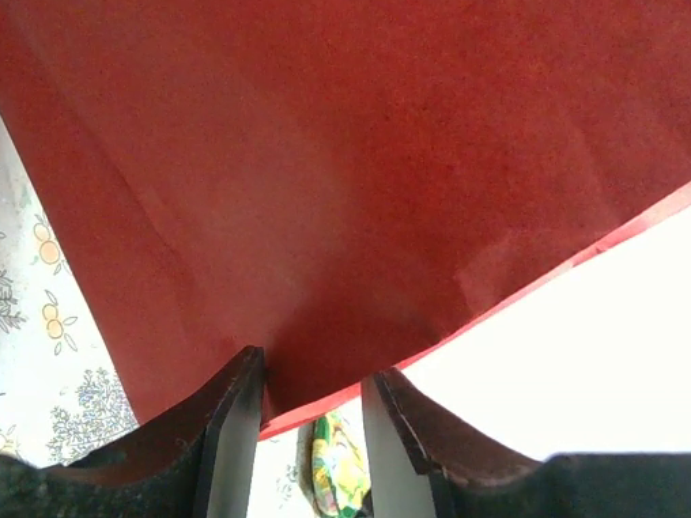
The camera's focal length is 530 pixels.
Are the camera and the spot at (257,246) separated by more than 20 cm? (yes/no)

No

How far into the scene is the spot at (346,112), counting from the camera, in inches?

Its depth is about 5 in.

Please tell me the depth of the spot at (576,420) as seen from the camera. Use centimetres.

Depth: 78 cm.

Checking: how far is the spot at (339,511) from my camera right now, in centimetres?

52 cm from the camera.

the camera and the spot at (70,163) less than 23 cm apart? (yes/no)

Yes

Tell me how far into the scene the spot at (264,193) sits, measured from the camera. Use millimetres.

Around 147 mm.

